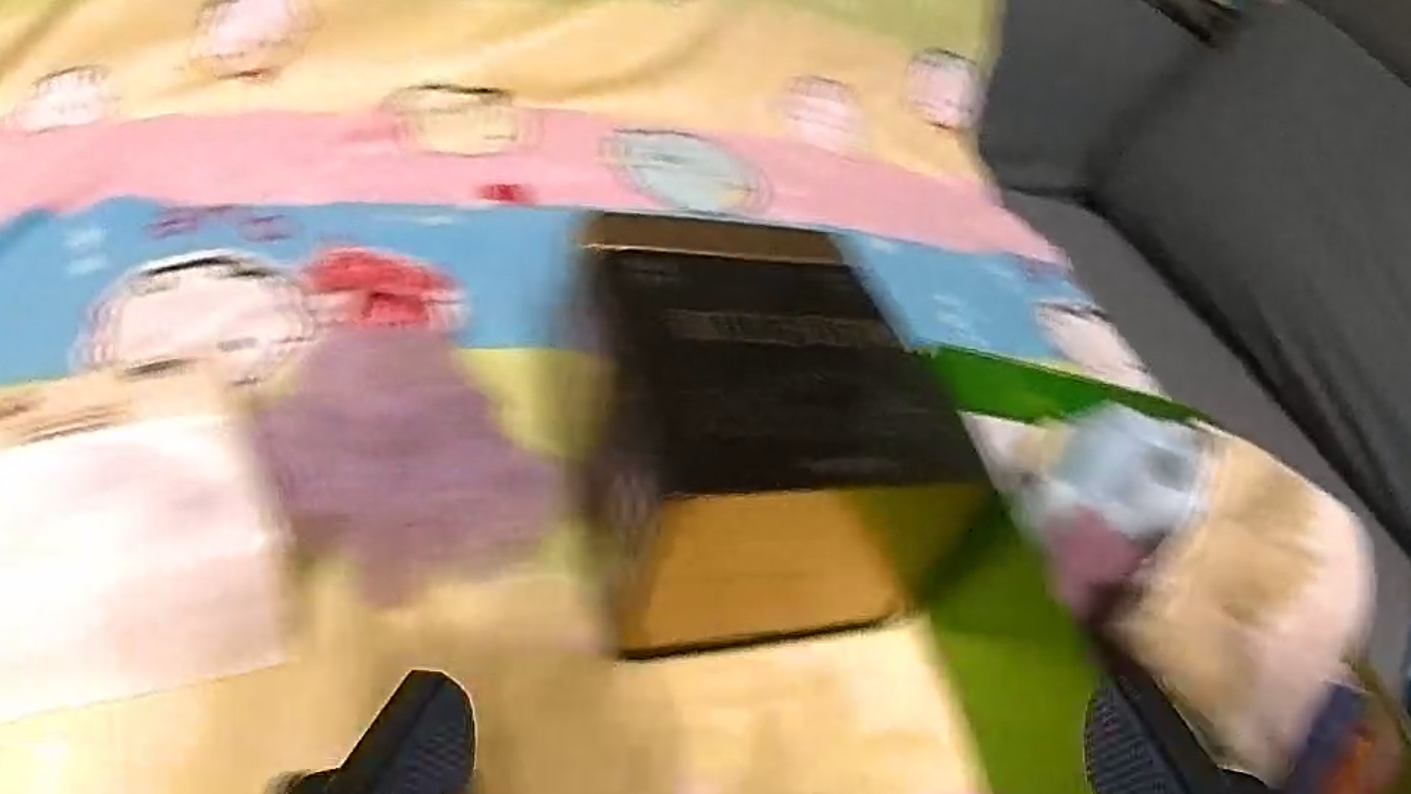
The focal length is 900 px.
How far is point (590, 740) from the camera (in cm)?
27.8
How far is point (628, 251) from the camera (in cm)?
32.3
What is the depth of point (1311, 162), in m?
0.750
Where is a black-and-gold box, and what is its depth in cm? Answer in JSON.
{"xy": [787, 475], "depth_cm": 26.7}
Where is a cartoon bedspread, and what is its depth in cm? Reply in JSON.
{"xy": [226, 60], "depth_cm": 45.7}
